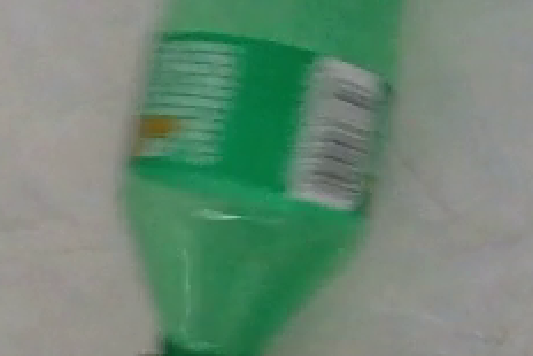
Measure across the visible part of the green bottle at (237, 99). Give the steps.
Physical size ≈ 5.5 cm
Edges: (145, 79), (388, 132)
Size in pixels = √((388 - 145)² + (132 - 79)²) = 249 px
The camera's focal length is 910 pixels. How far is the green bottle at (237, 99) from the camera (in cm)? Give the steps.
Distance = focal length · physical size / size in pixels = 910 · 5.5 / 249 = 20.1 cm
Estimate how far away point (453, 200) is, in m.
0.246
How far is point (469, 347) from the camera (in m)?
0.240
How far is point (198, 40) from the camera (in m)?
0.195
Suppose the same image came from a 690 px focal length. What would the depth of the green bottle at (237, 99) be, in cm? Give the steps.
Distance = focal length · physical size / size in pixels = 690 · 5.5 / 249 = 15.2 cm
